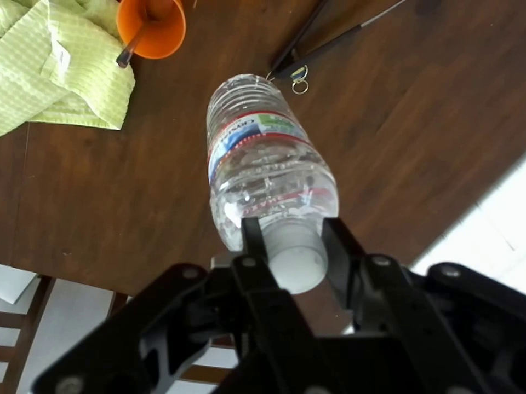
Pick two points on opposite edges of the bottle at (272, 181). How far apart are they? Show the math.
Actual size ≈ 6.2 cm
Endpoints: (213, 220), (318, 153)
Size in pixels = √((318 − 213)² + (220 − 153)²) = 125 px
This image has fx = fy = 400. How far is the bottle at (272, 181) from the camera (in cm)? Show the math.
Distance from the camera = focal length × actual size / size in pixels = 400 × 6.2 / 125 = 19.8 cm
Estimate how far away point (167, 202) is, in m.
0.693
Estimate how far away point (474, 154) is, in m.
0.646
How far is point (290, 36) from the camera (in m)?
0.535
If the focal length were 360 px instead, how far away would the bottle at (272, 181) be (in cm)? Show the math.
Distance from the camera = focal length × actual size / size in pixels = 360 × 6.2 / 125 = 17.9 cm
